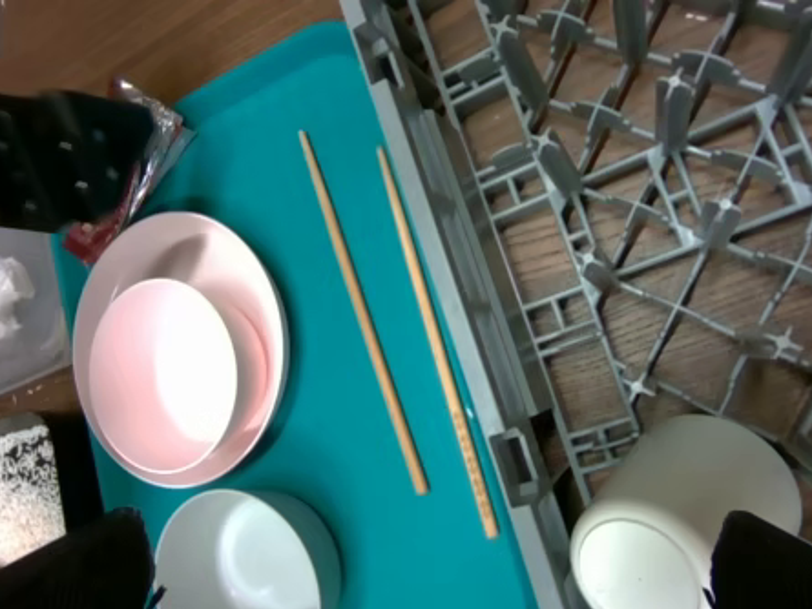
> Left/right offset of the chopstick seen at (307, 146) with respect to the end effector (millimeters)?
81 millimeters left or so.
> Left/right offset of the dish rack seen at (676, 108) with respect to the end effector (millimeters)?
97 millimeters right or so.
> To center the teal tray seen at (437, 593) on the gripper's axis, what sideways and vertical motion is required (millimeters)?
The alignment correction needed for the teal tray seen at (437, 593) in the gripper's frame is 3 millimeters right and 216 millimeters down.
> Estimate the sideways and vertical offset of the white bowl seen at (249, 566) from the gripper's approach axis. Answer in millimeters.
Move the gripper 122 millimeters left and 238 millimeters down.
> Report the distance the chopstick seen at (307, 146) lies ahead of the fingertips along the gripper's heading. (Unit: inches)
Something like 12.7 inches.
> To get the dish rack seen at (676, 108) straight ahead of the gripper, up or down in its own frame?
In the end effector's frame, pointing straight at the dish rack seen at (676, 108) requires the gripper to move up.
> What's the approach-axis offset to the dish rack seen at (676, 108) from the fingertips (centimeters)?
Looks like 17.8 centimeters.
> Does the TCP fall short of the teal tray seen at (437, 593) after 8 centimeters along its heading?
Yes.
